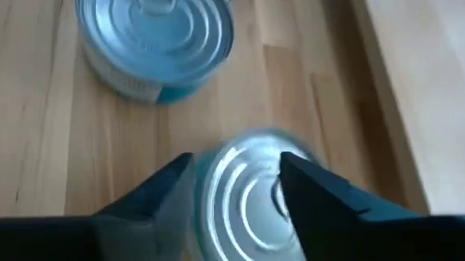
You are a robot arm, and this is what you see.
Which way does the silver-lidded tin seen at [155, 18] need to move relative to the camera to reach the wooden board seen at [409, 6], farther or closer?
farther
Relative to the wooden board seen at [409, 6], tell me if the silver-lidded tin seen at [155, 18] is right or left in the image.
left
